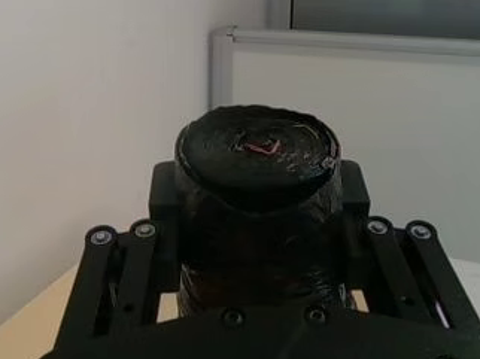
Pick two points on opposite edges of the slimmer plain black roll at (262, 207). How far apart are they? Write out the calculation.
True size ~ 4.4 cm
Opposite edges: (182, 212), (341, 204)
Apparent size = sqrt((341 - 182)**2 + (212 - 204)**2) = 159 px
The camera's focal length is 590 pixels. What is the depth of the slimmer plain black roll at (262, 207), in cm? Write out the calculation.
Distance = focal length * true size / apparent size = 590 * 4.4 / 159 = 16.3 cm
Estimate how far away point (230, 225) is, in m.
0.160
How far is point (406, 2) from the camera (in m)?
1.134
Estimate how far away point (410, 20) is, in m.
1.140
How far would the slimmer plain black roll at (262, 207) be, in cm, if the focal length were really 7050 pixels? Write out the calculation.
Distance = focal length * true size / apparent size = 7050 * 4.4 / 159 = 195.1 cm
